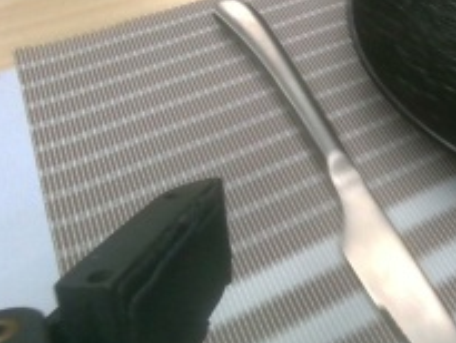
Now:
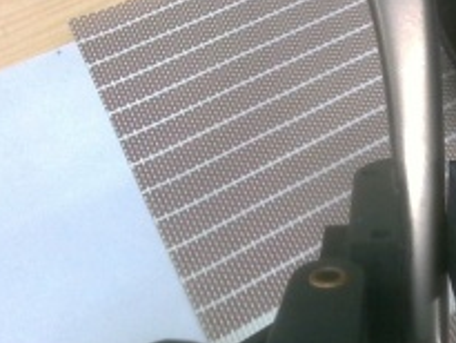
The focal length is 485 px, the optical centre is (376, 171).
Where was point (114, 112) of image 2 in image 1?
[36, 128]
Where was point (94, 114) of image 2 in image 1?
[16, 129]
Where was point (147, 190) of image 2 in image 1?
[51, 199]
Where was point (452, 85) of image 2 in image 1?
[377, 108]
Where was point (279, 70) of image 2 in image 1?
[208, 94]
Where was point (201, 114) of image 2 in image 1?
[123, 131]
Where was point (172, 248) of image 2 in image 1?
[62, 249]
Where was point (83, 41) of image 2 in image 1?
[23, 66]
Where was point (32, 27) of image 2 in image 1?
out of view
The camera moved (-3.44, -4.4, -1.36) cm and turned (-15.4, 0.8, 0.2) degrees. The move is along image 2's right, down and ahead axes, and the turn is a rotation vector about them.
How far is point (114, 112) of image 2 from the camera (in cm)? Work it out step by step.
Match in image 1: (36, 128)
Lens distortion: small
Without the rotation = (36, 128) rotated by (15.4, -0.8, -0.2) degrees = (3, -10)
Shift in y = -10 - 112 = -122 px
Pixels from centre = -10 - 171 = -181 px
Depth = (focal length * move down - pixels from centre * move ahead) / shift = (485 * (-4.4) - (-181) * (-1.36)) / (-122) = (-2134 - 246.16) / (-122) = -2380.16 / (-122) = 19.5 cm
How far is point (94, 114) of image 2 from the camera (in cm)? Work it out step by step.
Match in image 1: (16, 129)
Lens distortion: small
Without the rotation = (16, 129) rotated by (15.4, -0.8, -0.2) degrees = (-18, -9)
Shift in y = -9 - 114 = -123 px
Pixels from centre = -9 - 171 = -180 px
Depth = (focal length * move down - pixels from centre * move ahead) / shift = (485 * (-4.4) - (-180) * (-1.36)) / (-123) = (-2134 - 244.8) / (-123) = -2378.8 / (-123) = 19.3 cm
